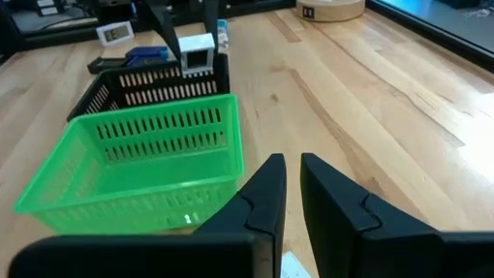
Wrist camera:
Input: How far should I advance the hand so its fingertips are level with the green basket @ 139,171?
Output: 16.9 cm.
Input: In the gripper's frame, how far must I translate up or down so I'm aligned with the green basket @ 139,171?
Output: 10.0 cm down.
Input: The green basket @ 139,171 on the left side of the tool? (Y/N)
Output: Y
